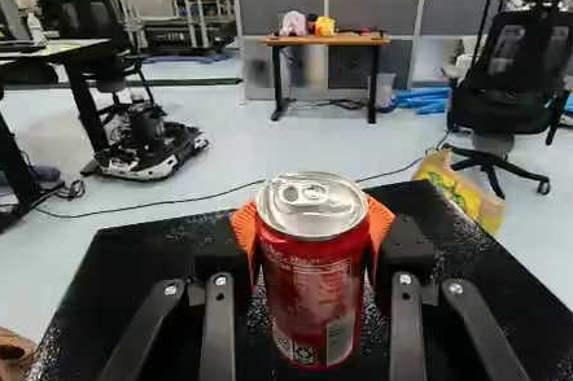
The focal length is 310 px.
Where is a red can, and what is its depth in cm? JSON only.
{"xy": [316, 281], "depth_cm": 14.5}
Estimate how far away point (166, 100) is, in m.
3.387
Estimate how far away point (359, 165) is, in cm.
212.2
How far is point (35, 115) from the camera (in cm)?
301.2
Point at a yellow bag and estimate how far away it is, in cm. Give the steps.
Location: (469, 197)
Edges: (424, 159), (502, 215)
Span in pixels = √((502 - 424)² + (215 - 159)²) = 96 px
Physical span ≈ 44.0 cm
Distance from the camera = focal length × physical span / span in pixels = 310 × 44.0 / 96 = 142.1 cm
